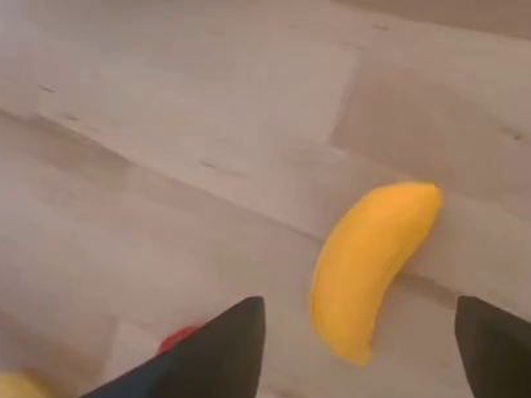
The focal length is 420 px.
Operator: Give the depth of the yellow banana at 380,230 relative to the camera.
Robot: 18.6cm
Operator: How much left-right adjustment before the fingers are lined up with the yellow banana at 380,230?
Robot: right: 1.3cm
